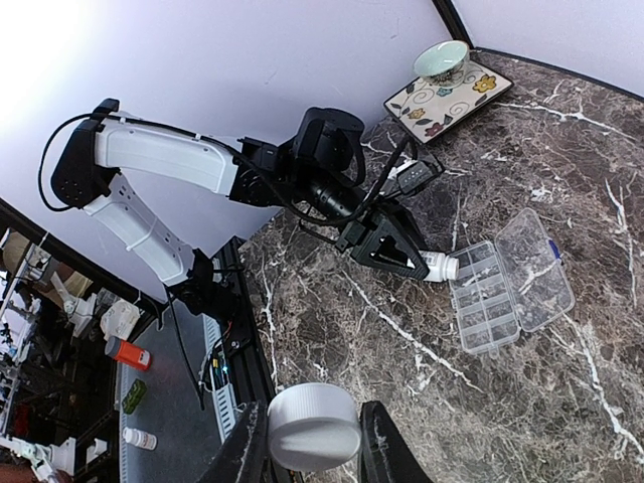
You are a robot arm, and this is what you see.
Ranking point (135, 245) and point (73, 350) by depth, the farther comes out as point (73, 350).
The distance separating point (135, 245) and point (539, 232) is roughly 541 mm.
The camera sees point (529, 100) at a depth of 462 mm.
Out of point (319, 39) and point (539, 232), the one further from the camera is point (319, 39).
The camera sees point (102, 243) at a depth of 695 mm.
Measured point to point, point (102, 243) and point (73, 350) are 3099 mm apart.
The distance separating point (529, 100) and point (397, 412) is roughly 515 mm.
